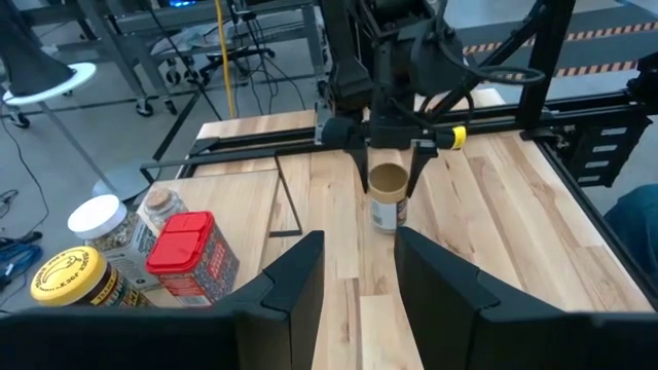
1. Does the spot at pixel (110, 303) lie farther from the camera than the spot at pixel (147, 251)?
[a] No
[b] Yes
[a]
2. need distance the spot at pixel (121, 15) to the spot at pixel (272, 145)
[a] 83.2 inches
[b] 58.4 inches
[a]
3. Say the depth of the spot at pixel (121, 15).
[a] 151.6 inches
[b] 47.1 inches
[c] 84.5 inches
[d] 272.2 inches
[c]
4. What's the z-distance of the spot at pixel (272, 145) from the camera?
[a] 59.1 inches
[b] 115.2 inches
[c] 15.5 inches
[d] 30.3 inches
[d]
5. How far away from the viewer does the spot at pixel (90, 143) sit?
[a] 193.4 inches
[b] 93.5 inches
[b]
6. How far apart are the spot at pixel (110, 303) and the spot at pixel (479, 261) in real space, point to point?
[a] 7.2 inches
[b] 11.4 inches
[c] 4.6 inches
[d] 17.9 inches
[d]
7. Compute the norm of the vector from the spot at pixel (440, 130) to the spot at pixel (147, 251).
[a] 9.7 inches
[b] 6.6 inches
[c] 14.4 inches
[c]
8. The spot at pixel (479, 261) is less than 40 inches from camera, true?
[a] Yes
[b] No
[a]
